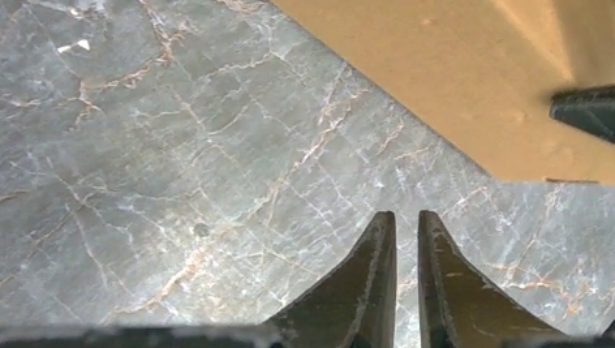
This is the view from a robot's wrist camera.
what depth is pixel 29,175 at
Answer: The depth is 18.6 cm.
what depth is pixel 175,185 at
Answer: The depth is 20.9 cm.
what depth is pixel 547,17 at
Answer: The depth is 17.6 cm.
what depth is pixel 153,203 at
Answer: The depth is 20.5 cm.
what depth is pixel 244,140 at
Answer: The depth is 22.2 cm.
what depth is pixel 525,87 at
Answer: The depth is 19.6 cm.
